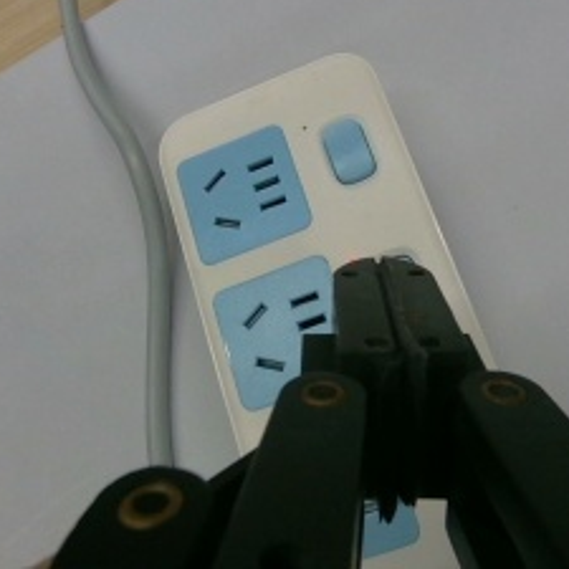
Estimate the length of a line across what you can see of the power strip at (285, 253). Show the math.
Actual size ≈ 6.9 cm
Endpoints: (194, 285), (429, 205)
Size in the image = √((429 - 194)² + (285 - 205)²) = 248 px
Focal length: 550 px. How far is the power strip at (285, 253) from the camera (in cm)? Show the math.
Distance = focal length × actual size / size in the image = 550 × 6.9 / 248 = 15.3 cm
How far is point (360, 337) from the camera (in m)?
0.08
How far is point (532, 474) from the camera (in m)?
0.06
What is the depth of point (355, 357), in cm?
8.0
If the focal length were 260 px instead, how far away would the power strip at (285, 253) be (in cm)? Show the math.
Distance = focal length × actual size / size in the image = 260 × 6.9 / 248 = 7.2 cm
